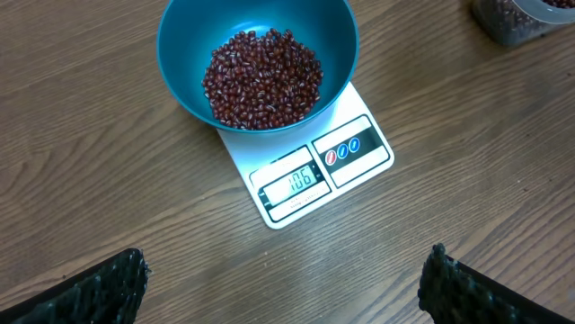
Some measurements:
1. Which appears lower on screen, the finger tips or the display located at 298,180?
The finger tips.
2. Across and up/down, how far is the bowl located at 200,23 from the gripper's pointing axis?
Left by 3.3 inches / up by 2.7 inches.
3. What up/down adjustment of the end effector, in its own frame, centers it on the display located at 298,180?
Down by 3.0 inches.
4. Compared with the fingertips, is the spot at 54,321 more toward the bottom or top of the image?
Bottom.
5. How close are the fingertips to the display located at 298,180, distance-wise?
8.1 inches.
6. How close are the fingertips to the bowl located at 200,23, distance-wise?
10.4 inches.
